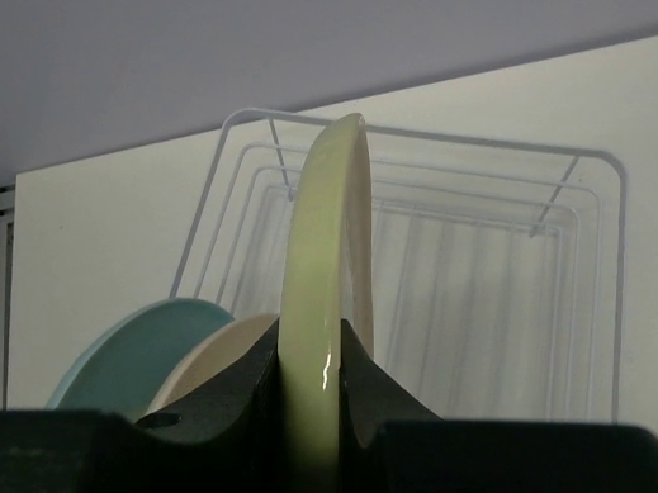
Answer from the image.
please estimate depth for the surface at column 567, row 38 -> It's roughly 0.509 meters from the lens.
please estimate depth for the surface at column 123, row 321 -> It's roughly 0.285 meters from the lens.
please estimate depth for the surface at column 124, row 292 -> It's roughly 0.480 meters from the lens.
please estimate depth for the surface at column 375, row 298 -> It's roughly 0.450 meters from the lens.
